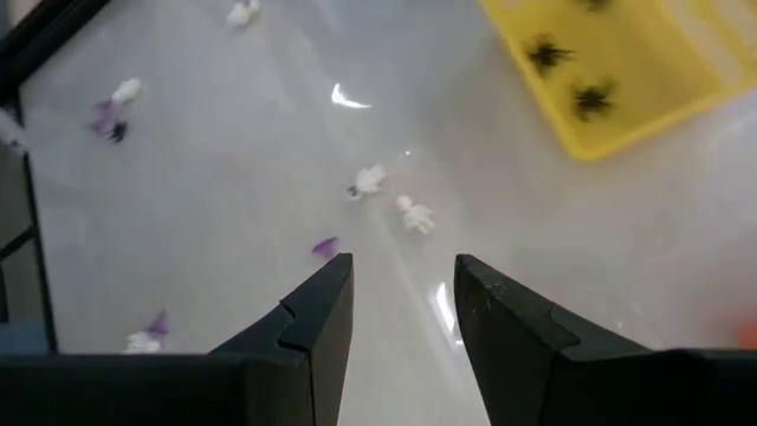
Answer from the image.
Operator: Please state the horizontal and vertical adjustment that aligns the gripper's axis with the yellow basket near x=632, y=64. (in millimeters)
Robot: Right: 154 millimeters and up: 58 millimeters.
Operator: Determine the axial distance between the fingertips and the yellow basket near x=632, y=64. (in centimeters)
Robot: 17.1 centimeters.
